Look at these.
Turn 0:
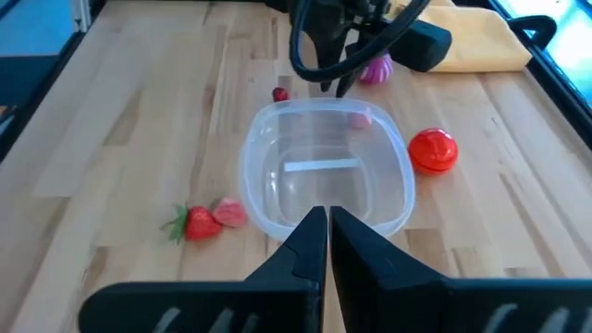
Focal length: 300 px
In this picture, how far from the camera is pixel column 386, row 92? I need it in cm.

44.1 cm.

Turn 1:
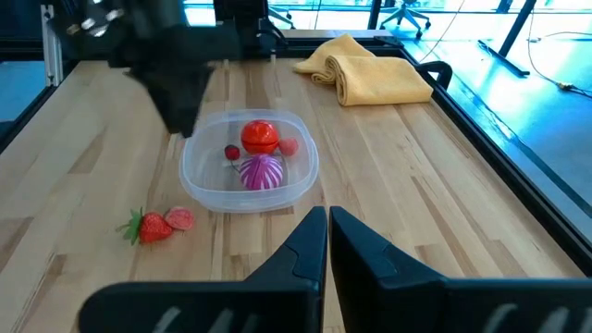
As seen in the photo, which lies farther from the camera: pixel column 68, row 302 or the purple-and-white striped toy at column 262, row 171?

The purple-and-white striped toy at column 262, row 171.

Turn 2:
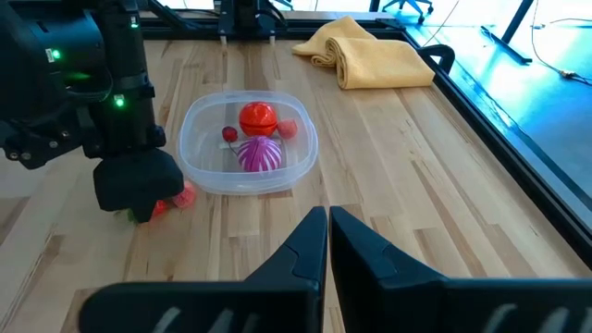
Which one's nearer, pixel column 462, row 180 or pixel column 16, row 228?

Pixel column 16, row 228.

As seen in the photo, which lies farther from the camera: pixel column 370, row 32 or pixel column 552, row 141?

Pixel column 552, row 141.

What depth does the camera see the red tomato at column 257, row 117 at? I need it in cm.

41.4 cm.

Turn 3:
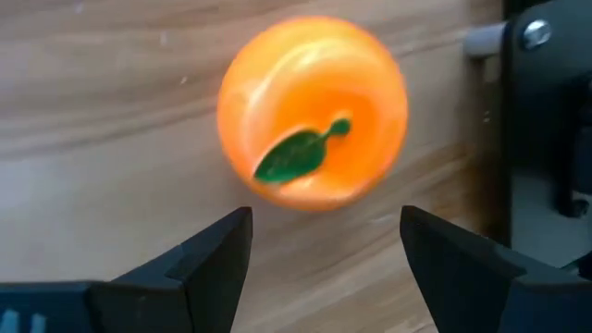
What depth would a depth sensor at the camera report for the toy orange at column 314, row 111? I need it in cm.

7.3 cm.

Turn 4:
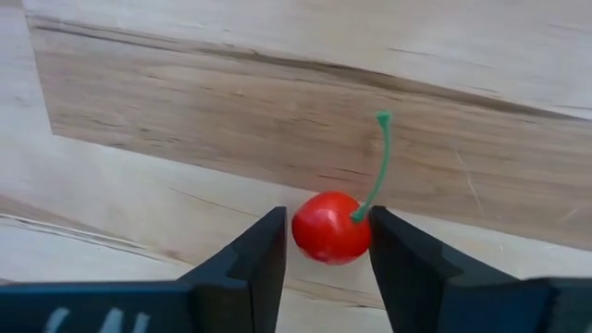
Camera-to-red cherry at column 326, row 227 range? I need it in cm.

9.3 cm.

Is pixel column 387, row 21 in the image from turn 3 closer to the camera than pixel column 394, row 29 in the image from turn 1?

Yep.

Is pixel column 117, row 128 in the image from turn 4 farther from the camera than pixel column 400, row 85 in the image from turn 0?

Nope.

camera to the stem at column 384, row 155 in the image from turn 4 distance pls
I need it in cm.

9.4 cm.

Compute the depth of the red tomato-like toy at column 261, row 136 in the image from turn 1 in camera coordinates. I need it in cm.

42.3 cm.

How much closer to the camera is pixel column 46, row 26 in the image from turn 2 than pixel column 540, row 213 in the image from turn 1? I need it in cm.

22.8 cm.

